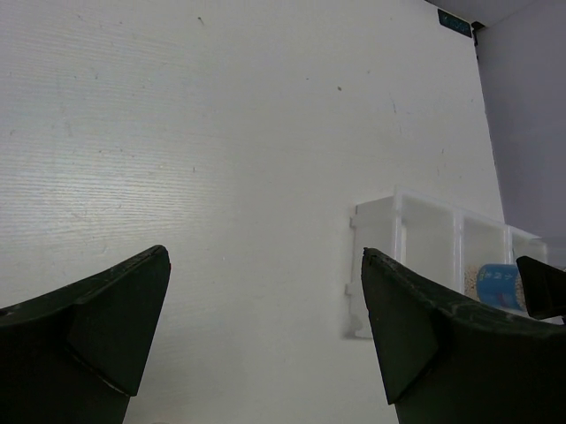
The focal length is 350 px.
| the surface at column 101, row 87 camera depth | 329 millimetres |
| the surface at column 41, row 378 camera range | 69 millimetres |
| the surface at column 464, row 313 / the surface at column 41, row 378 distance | 91 millimetres |
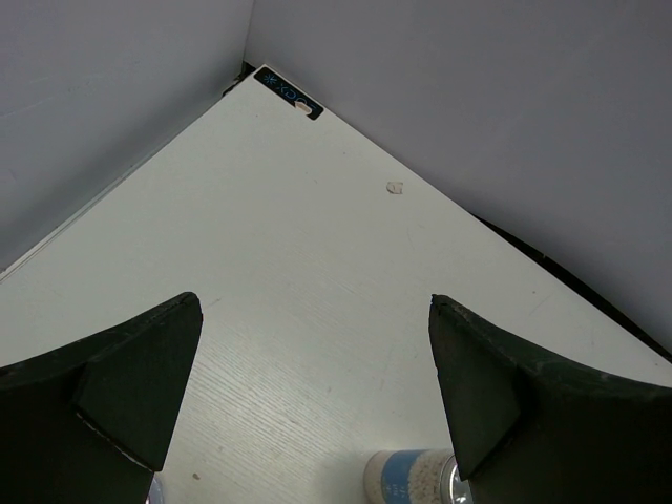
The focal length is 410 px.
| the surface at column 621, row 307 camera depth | 676 millimetres |
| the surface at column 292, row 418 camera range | 417 millimetres |
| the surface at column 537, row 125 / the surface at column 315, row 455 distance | 471 millimetres |
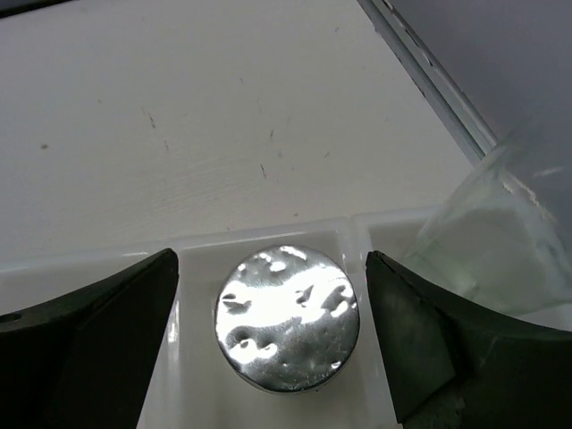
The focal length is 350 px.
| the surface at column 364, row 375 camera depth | 200 millimetres |
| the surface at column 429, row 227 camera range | 223 millimetres |
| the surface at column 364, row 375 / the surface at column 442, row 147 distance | 237 millimetres |
